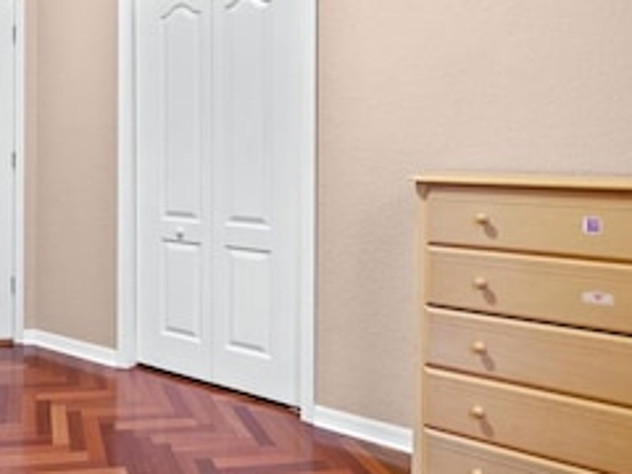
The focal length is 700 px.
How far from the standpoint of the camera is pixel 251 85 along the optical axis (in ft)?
10.9

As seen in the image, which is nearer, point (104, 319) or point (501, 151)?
point (501, 151)

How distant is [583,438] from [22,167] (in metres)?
3.05

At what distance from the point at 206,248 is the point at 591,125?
5.66 ft

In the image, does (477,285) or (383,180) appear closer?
(477,285)

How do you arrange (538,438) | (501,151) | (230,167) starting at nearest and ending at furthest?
(538,438), (501,151), (230,167)

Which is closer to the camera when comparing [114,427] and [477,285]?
[477,285]

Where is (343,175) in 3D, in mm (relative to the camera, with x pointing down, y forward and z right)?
(-267, 3100, 84)

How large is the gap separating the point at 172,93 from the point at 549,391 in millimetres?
2167

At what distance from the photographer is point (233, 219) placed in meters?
3.45

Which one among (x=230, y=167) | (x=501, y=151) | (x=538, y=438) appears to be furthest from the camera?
(x=230, y=167)

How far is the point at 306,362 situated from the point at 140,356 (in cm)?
105

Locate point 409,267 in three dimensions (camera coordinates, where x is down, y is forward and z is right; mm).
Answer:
(112, 2989, 324)

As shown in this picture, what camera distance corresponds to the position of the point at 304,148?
3.17 metres

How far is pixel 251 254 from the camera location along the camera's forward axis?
3.43 meters

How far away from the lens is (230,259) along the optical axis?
348 cm

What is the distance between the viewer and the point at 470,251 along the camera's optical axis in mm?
2407

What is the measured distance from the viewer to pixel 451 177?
7.74 ft

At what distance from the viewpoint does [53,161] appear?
12.6ft

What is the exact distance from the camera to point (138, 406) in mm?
3216

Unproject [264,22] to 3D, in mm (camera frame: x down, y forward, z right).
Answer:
(-1002, 3270, -253)

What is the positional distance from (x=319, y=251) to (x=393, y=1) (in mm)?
1070

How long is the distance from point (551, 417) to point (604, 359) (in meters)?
0.22
